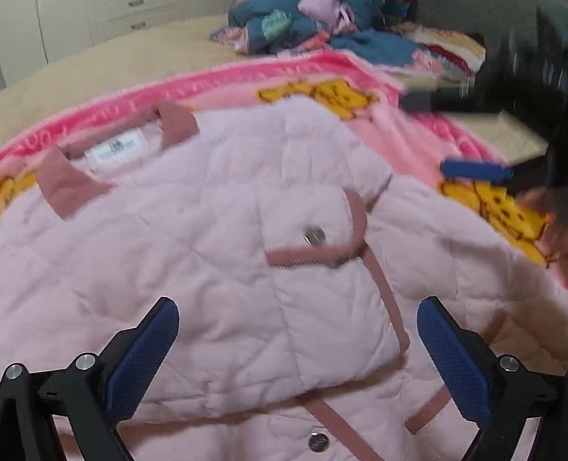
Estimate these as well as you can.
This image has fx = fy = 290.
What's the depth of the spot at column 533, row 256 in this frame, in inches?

10.8in.

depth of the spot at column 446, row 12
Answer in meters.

0.940m.

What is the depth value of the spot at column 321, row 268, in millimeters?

189mm.

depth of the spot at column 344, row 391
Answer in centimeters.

17.5cm.

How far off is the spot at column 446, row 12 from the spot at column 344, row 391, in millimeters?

1550mm.

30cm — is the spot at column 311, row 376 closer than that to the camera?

Yes.

